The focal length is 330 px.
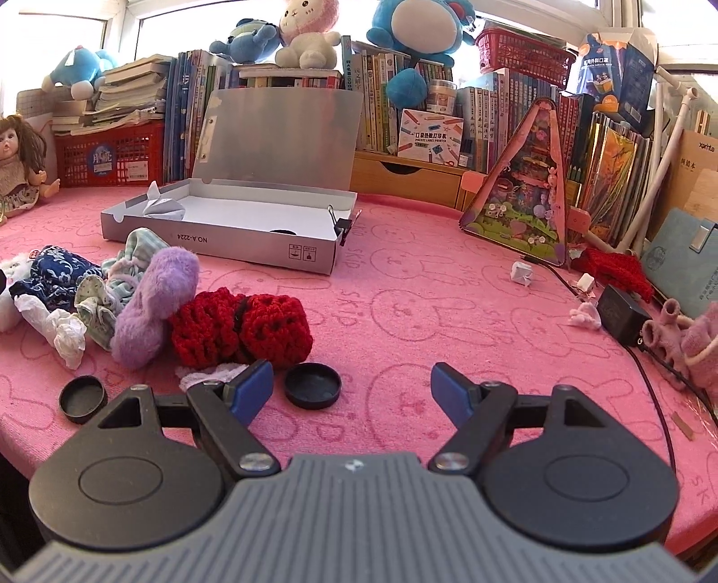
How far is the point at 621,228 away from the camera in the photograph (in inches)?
20.97

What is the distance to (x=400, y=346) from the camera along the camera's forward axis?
0.235 metres

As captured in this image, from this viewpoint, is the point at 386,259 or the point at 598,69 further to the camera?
the point at 598,69

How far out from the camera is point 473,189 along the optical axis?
1.693 feet

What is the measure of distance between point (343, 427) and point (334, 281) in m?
0.164

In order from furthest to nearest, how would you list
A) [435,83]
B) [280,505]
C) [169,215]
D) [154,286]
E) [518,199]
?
[435,83] > [518,199] > [169,215] > [154,286] > [280,505]

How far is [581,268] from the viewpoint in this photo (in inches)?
17.14

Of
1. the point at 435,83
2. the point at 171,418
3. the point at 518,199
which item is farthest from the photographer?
the point at 435,83

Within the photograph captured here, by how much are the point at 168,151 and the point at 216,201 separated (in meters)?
0.233

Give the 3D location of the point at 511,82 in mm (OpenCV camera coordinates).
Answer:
(307, -400, 516)

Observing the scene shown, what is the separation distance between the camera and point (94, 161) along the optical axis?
57.2 cm

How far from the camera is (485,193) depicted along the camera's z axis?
18.61 inches

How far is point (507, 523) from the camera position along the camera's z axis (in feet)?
0.128

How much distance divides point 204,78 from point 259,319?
0.618 meters

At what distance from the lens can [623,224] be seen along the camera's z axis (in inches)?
20.75

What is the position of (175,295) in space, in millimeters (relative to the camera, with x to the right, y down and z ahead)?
(-97, 5, 161)

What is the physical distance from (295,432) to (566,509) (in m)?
0.142

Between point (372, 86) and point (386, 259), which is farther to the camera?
point (372, 86)

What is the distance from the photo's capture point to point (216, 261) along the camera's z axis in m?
0.313

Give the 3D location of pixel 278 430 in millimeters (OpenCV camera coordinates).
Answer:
(-40, 75, 158)

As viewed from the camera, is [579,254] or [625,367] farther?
[579,254]

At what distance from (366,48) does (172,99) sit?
1.347ft

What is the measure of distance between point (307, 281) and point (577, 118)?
0.647 meters
